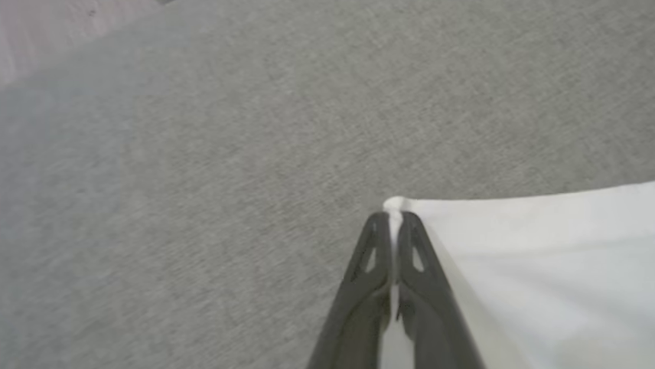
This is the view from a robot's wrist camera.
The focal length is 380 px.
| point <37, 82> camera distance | 155 millimetres |
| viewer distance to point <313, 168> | 122 millimetres |
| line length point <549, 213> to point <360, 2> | 100 millimetres |
